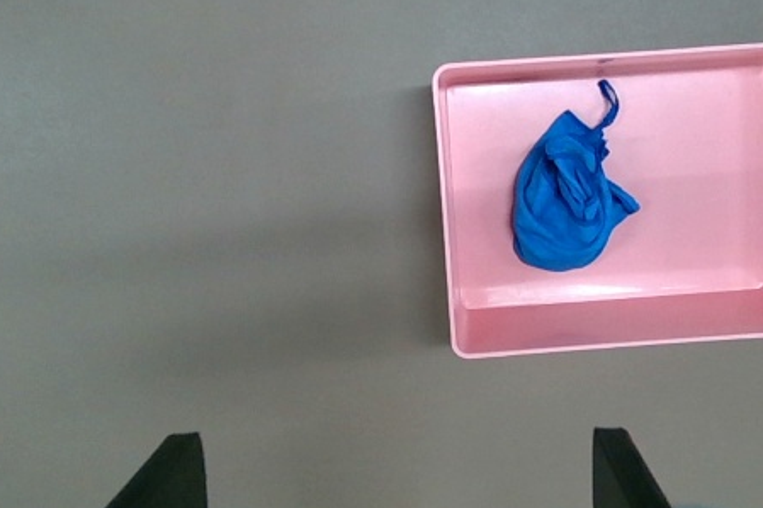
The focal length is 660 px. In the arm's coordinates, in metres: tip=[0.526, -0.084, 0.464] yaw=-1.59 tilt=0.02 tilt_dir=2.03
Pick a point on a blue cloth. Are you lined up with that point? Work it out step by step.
Blue cloth: at (568, 208)
Going straight down, the gripper lands at: (436, 205)
Gap right in the picture ≈ 0.118 m
Gap up in the picture ≈ 0.001 m
Picture right, in the arm's axes = (cos(yaw), sin(yaw)) = (cos(-1.59), sin(-1.59)) = (-0.019, -1.000)
Picture up, in the arm's axes = (-sin(yaw), cos(yaw)) = (1.000, -0.019)
Move = gap right * picture right + gap up * picture up = 0.118 * (-0.019, -1.000) + 0.001 * (1.000, -0.019) = (-0.001, -0.118) m
Target = tip + move = (0.526, -0.084) + (-0.001, -0.118) = (0.525, -0.202) m
Distance to move = sqrt((-0.001)^2 + (-0.118)^2) = 0.118 m
Lined up (within 0.02 m)? 0.118 >= 0.02, so no
